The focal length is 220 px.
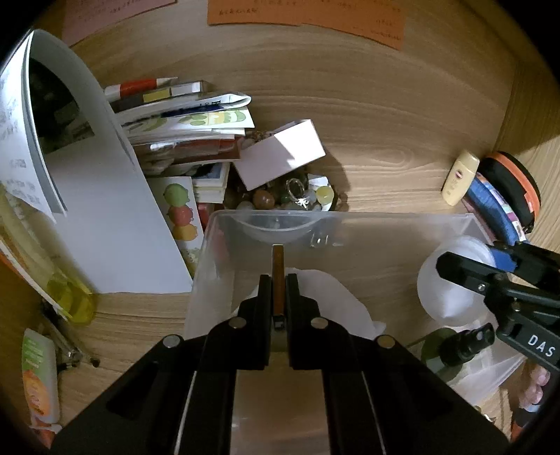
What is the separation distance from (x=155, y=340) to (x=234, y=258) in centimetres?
10.5

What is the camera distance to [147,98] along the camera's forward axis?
0.124 m

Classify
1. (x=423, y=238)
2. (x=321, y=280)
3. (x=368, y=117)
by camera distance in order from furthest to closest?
(x=368, y=117), (x=423, y=238), (x=321, y=280)

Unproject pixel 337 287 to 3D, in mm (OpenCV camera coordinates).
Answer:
(40, 43, 142)

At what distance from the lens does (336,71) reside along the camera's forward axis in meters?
0.175

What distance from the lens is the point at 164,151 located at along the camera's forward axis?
10.6cm

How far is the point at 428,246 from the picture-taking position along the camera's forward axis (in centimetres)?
18.4

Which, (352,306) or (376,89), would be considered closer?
(352,306)

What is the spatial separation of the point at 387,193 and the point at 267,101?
0.222 meters

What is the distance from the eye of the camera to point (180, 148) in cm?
10.8

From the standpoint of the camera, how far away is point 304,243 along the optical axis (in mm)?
187

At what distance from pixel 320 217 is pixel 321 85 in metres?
0.143

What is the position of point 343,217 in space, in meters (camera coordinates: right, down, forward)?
(0.047, -0.007, 0.155)

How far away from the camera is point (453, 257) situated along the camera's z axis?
0.105 metres

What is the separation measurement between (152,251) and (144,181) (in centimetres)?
6.3

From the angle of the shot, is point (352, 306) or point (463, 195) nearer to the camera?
point (352, 306)

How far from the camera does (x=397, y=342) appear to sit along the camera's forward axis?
0.201ft
